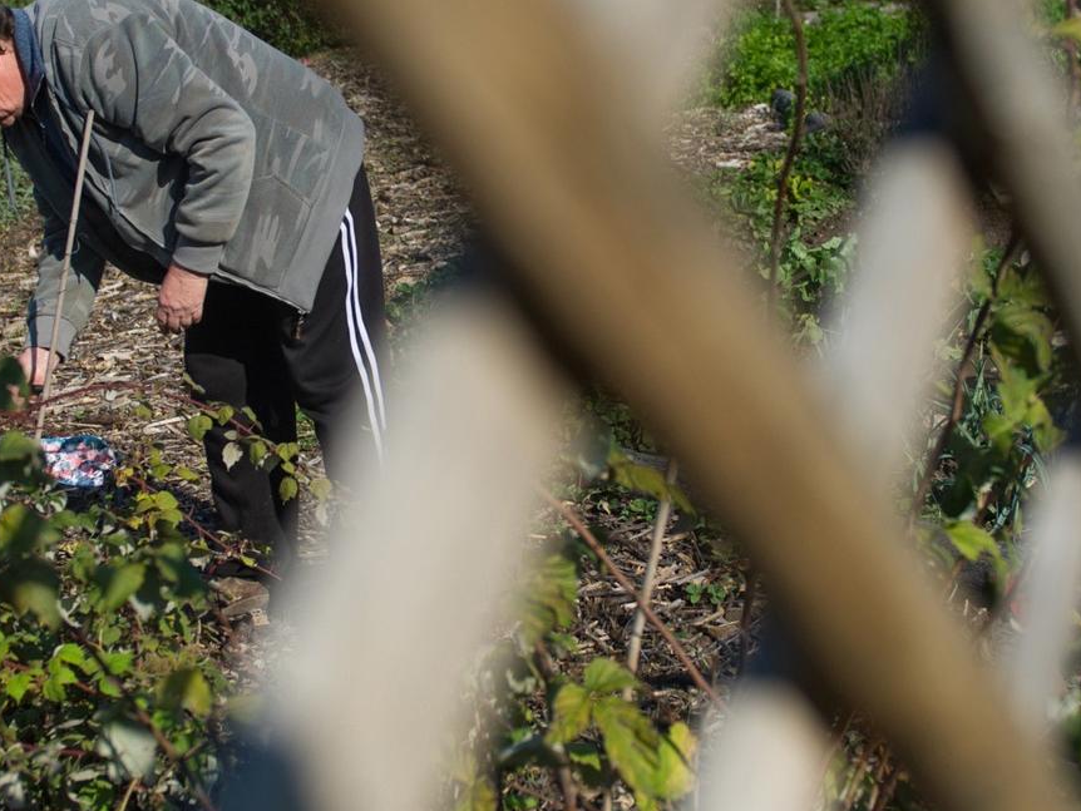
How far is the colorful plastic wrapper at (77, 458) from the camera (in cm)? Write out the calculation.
Endpoints: (44, 461), (116, 461)
True size ~ 19.9 cm
Size in the image = 116 - 44 = 72 px
Focal length ~ 1570 px
Distance from the camera = focal length * true size / size in the image = 1570 * 19.9 / 72 = 433.9 cm
